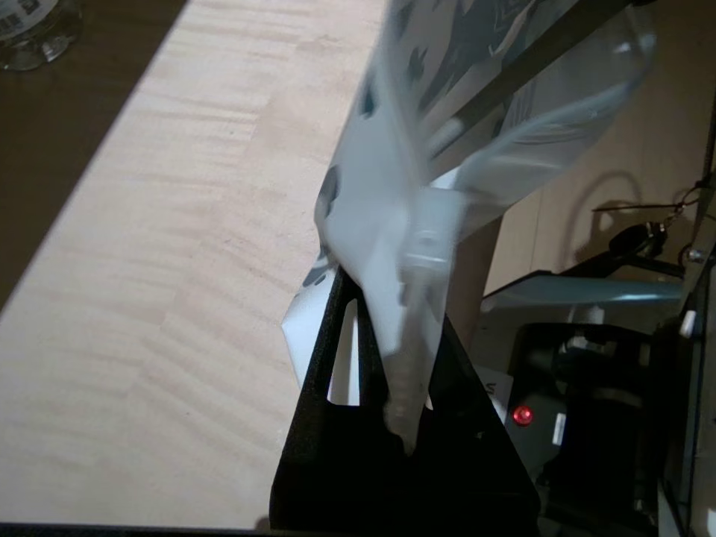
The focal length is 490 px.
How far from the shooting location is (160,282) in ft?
0.72

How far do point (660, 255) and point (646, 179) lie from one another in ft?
2.42

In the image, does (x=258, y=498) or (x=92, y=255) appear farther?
(x=92, y=255)

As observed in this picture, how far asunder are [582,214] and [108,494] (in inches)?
44.08

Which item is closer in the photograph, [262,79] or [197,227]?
[197,227]

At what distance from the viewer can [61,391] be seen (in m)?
0.20

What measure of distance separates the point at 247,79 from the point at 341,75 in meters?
0.05

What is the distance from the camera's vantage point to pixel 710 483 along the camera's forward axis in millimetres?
302

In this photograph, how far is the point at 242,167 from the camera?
0.24 m

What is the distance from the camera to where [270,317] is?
212 mm

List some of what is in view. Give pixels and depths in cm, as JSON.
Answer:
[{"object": "pale wooden counter", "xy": [157, 261], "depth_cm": 22.5}]

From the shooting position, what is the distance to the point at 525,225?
3.616 ft

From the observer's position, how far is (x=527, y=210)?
112.0 cm

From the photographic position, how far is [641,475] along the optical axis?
0.42 metres

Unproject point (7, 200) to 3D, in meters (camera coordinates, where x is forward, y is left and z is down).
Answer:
(0.243, 0.185, -0.036)

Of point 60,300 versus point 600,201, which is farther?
point 600,201

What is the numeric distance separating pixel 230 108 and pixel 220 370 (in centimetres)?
14.0

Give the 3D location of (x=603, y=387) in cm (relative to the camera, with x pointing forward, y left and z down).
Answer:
(74.7, -37.2, 18.1)
